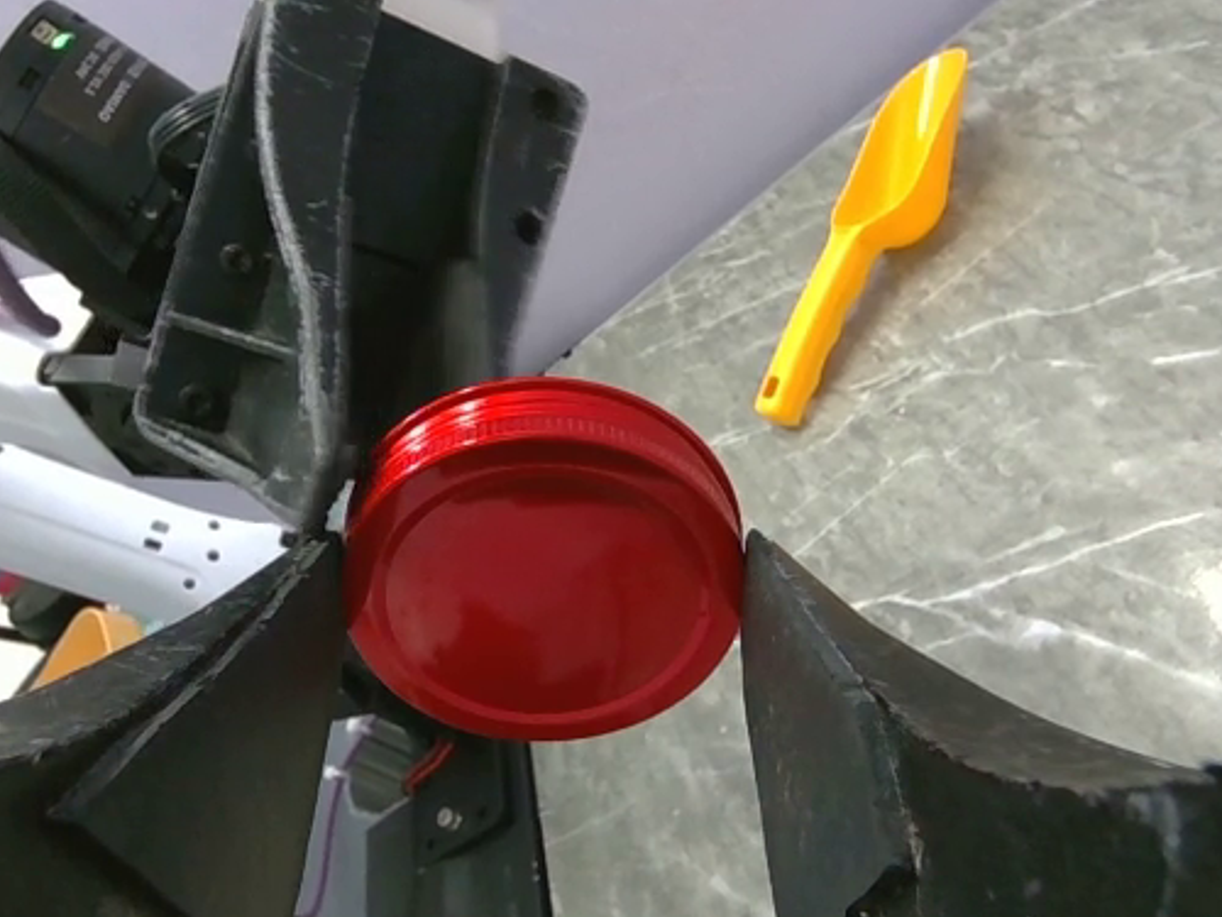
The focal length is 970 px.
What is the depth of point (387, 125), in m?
0.202
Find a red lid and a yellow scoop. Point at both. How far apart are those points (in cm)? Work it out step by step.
Red lid: at (543, 548), depth ≈ 13.9 cm
Yellow scoop: at (890, 201), depth ≈ 51.9 cm
Offset across the image ≈ 22.7 cm
Depth offset = 51.9 - 13.9 = 38.0 cm
Total distance = √(offset across the image² + depth offset²) = √(22.7² + 38.0²) = 44.3 cm
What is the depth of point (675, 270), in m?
0.703
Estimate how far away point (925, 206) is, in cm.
52.0
